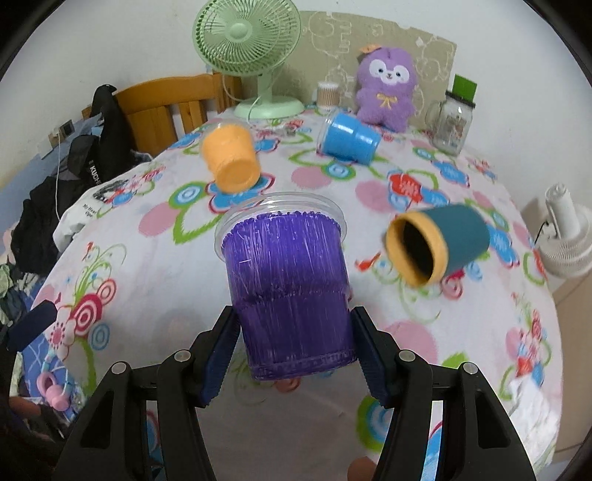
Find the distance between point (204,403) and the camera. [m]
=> It's about 0.062 metres away.
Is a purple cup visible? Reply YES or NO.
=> YES
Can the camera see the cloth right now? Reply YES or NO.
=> YES
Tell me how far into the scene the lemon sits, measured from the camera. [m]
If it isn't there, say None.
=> None
